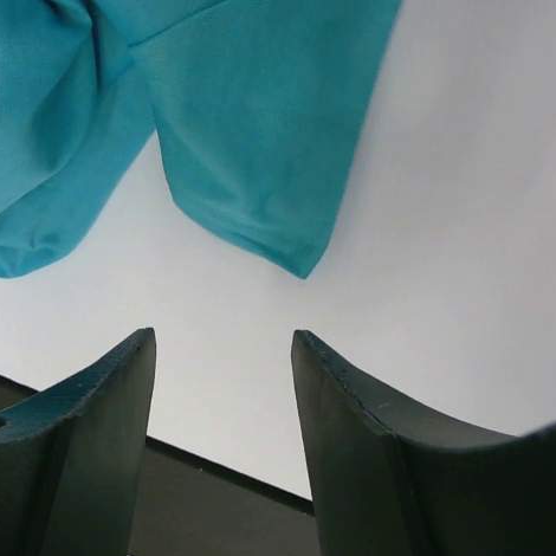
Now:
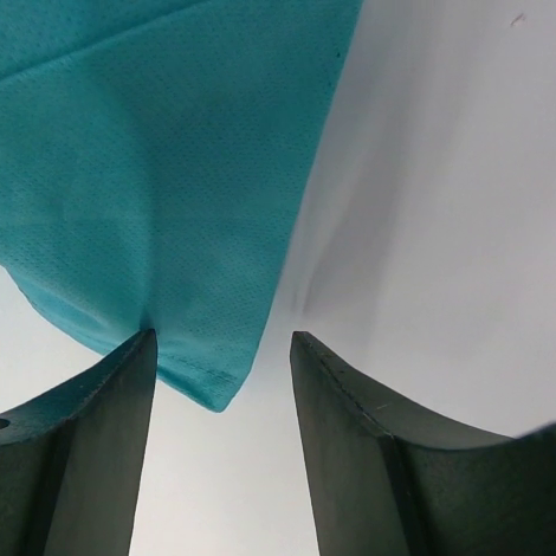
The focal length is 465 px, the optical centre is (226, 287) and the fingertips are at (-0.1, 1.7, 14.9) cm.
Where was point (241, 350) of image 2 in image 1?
[323, 223]
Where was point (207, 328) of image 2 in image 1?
[300, 204]
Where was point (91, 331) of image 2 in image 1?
[222, 205]
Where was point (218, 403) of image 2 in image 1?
[303, 272]
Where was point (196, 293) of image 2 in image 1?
[296, 173]
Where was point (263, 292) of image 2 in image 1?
[340, 173]
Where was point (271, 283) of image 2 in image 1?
[346, 166]
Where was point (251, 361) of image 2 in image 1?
[329, 233]
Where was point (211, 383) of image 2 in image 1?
[298, 255]
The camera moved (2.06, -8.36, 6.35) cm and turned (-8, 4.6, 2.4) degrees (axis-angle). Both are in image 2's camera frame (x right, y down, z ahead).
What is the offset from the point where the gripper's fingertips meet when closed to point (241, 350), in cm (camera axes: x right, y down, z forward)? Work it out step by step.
Same point in image 1: (323, 223)
Lens distortion: small
Without the rotation = (323, 223) rotated by (8, -4.6, -2.4) degrees = (283, 153)
Disparity in y = 153 - 350 = -197 px
Pixels from centre = 153 - 287 = -134 px
Depth = (focal length * move down - pixels from centre * move ahead) / disparity = (465 * (-8.36) - (-134) * 6.35) / (-197) = (-3887.4 - (-850.9)) / (-197) = -3036.5 / (-197) = 15.4 cm
Right of the camera = (x - centre x) * depth / focal length = (241 - 226) * 15.4 / 465 = 0.5 cm
Down from the camera = (y - centre y) * depth / focal length = (350 - 287) * 15.4 / 465 = 2.1 cm
From the fingertips = (right, down, depth) - fingertips = (0.5, 2.1, 15.4) - (-0.1, 1.7, 14.9) = (0.6, 0.4, 0.5) cm
Between the fingers? yes
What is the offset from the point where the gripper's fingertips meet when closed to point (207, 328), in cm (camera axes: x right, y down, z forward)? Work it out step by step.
Same point in image 1: (300, 204)
Lens distortion: small
Without the rotation = (300, 204) rotated by (8, -4.6, -2.4) degrees = (259, 134)
Disparity in y = 134 - 328 = -194 px
Pixels from centre = 134 - 287 = -153 px
Depth = (focal length * move down - pixels from centre * move ahead) / disparity = (465 * (-8.36) - (-153) * 6.35) / (-194) = (-3887.4 - (-971.55)) / (-194) = -2915.85 / (-194) = 15.0 cm
Right of the camera = (x - centre x) * depth / focal length = (207 - 226) * 15.0 / 465 = -0.6 cm
Down from the camera = (y - centre y) * depth / focal length = (328 - 287) * 15.0 / 465 = 1.3 cm
From the fingertips = (right, down, depth) - fingertips = (-0.6, 1.3, 15.0) - (-0.1, 1.7, 14.9) = (-0.5, -0.4, 0.1) cm
Between the fingers? yes
